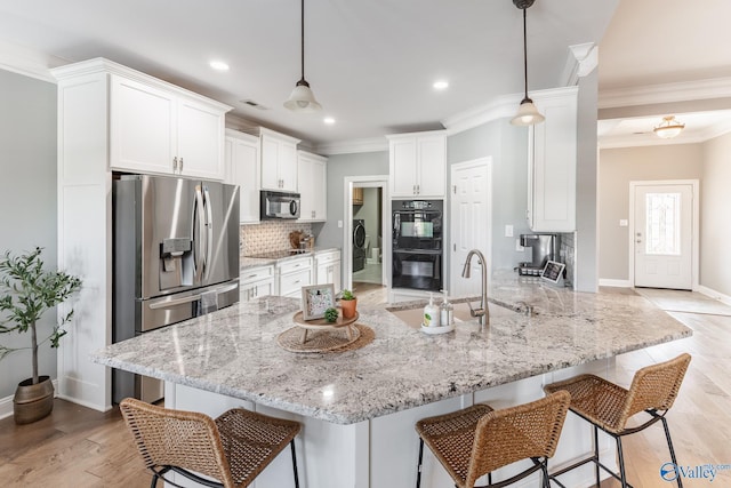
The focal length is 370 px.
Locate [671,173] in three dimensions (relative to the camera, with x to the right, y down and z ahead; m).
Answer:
(5.32, -1.23, 6.39)

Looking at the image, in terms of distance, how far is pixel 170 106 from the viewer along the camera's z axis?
10.00 feet

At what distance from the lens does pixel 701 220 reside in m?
6.20

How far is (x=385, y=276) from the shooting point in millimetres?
6621

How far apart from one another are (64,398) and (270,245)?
2.84 meters

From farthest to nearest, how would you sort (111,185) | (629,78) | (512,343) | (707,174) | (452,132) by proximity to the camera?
(707,174) > (452,132) > (629,78) > (111,185) > (512,343)

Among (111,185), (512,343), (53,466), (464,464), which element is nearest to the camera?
(464,464)

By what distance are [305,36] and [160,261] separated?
76.3 inches

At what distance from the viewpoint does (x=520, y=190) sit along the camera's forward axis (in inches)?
149

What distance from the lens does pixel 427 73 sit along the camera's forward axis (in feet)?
10.2

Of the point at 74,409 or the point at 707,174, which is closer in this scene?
the point at 74,409

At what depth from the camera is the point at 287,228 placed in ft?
18.7

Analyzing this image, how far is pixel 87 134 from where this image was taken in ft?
8.84

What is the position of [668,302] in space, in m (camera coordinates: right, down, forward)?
(4.74, 0.91, 5.74)

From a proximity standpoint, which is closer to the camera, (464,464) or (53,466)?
(464,464)

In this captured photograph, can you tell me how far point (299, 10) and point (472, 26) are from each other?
1.09 m

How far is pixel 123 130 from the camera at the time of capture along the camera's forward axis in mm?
2713

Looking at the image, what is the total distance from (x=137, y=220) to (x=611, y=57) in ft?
13.3

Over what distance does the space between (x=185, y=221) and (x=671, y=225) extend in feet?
25.4

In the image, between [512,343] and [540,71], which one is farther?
[540,71]

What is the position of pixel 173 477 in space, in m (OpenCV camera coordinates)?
(-0.86, 1.04, 1.63)

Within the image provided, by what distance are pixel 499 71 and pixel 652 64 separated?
1484mm

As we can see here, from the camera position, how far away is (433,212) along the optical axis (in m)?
4.76
